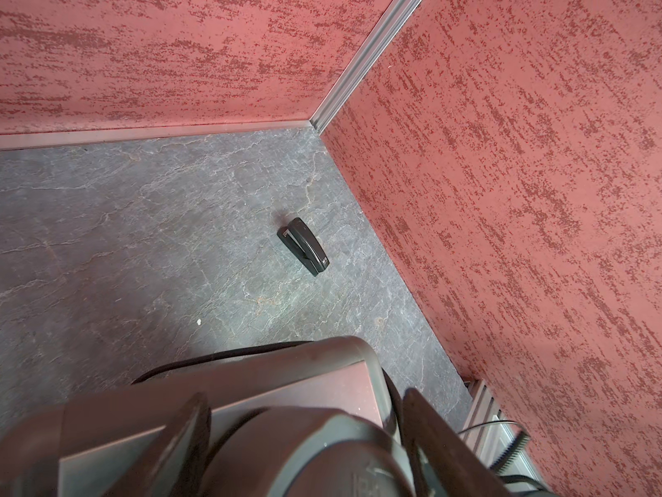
Need depth of the spot at pixel 286,97 from the camera. No need to be exact. Answer: About 599 millimetres.
From where this photo was taken, how far away is the spot at pixel 486,179? No need to be exact. Answer: About 574 millimetres.
Calculate the distance from the spot at pixel 442,318 to the spot at pixel 286,97. No need to be exact. Answer: About 612 millimetres.
closer to camera: the spot at pixel 295,322 or the spot at pixel 122,38? Answer: The spot at pixel 122,38.
Between the spot at pixel 486,179 and the spot at pixel 295,322, what's the distance? No need to be exact. Answer: About 449 millimetres.
depth check: the spot at pixel 442,318 beyond the spot at pixel 470,224? Answer: Yes.
The spot at pixel 122,38 and the spot at pixel 470,224: distance? No need to be exact. Answer: About 647 millimetres.
what depth is the spot at pixel 522,374 at
No need to be exact. Answer: About 644 millimetres.
